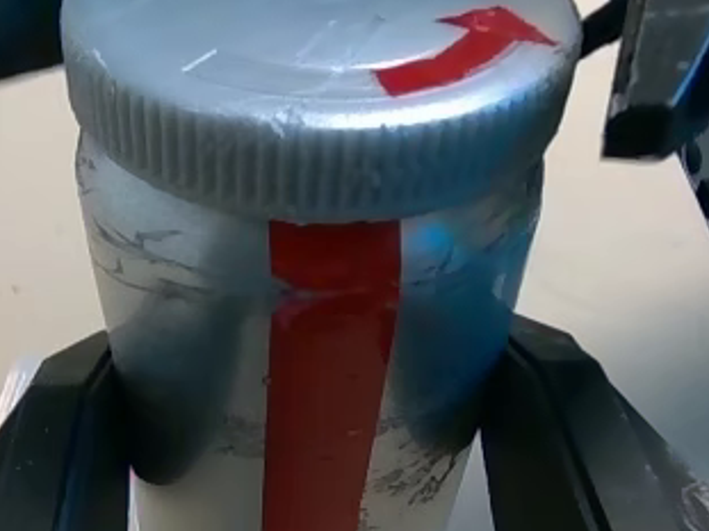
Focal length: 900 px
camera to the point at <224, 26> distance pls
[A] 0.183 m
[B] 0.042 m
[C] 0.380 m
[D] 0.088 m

D

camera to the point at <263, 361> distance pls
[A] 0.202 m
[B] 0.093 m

B

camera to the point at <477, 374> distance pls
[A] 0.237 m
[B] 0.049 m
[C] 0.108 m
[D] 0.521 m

C

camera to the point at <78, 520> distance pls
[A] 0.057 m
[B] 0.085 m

B

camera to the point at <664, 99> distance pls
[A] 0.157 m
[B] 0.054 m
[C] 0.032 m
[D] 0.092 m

D

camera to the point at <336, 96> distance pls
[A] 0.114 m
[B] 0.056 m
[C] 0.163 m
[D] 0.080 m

D

